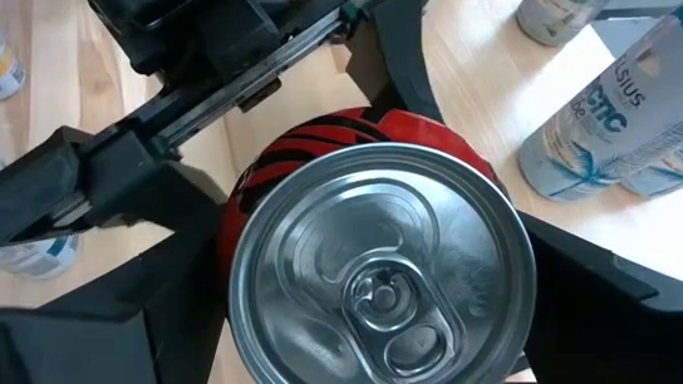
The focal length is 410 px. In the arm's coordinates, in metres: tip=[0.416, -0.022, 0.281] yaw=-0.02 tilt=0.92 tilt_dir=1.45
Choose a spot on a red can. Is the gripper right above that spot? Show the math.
Red can: pixel (358, 126)
Where the gripper would land: (372, 224)
Error right in the image ≈ -0.010 m
Error up in the image ≈ 0.009 m
Image right, in the arm's axes = (cos(yaw), sin(yaw)) = (cos(-0.02), sin(-0.02)) = (1.000, -0.020)
Image up, in the arm's axes = (-sin(yaw), cos(yaw)) = (0.020, 1.000)
Move = error right · image right + error up · image up = -0.010 · (1.000, -0.020) + 0.009 · (0.020, 1.000) = (-0.010, 0.009) m
Goal = tip + move = (0.416, -0.022) + (-0.010, 0.009) = (0.406, -0.013) m
Distance to move = √((-0.010)² + 0.009²) = 0.013 m
Lined up (within 0.02 m)? 0.013 < 0.02, so yes
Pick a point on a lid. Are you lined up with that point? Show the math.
Lid: pixel (383, 281)
Where the gripper would land: (372, 224)
Error right in the image ≈ -0.005 m, ignoring height (the point only appears right of the landing spot because of the viewpoint)
Error up in the image ≈ -0.022 m
Image right, in the arm's axes = (cos(yaw), sin(yaw)) = (cos(-0.02), sin(-0.02)) = (1.000, -0.020)
Image up, in the arm's axes = (-sin(yaw), cos(yaw)) = (0.020, 1.000)
Move = error right · image right + error up · image up = -0.005 · (1.000, -0.020) + (-0.022) · (0.020, 1.000) = (-0.005, -0.022) m
Goal = tip + move = (0.416, -0.022) + (-0.005, -0.022) = (0.411, -0.044) m
Distance to move = √((-0.005)² + (-0.022)²) = 0.023 m
Lined up (within 0.02 m)? 0.023 ≥ 0.02, so no
